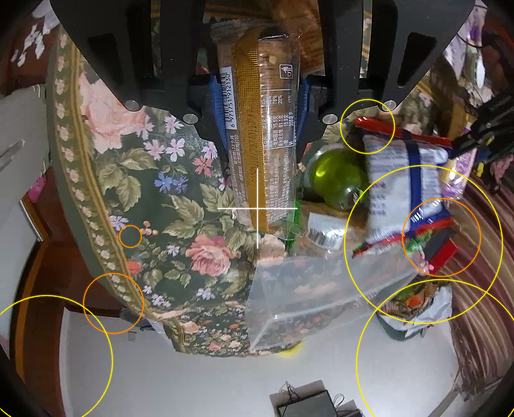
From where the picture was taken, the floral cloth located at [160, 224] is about 15.9 cm away.
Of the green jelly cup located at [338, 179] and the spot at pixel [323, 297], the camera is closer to the green jelly cup located at [338, 179].
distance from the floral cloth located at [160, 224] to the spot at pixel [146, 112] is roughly 9.6 cm
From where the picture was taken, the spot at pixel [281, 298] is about 17.5 cm away.
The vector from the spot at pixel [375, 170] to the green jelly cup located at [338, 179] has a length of 3.2 cm.
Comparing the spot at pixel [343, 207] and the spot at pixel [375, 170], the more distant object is the spot at pixel [343, 207].
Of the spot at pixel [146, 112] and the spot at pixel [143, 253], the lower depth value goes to the spot at pixel [146, 112].
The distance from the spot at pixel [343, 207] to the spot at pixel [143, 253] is 19.5 cm.
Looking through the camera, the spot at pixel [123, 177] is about 12.2 cm away.
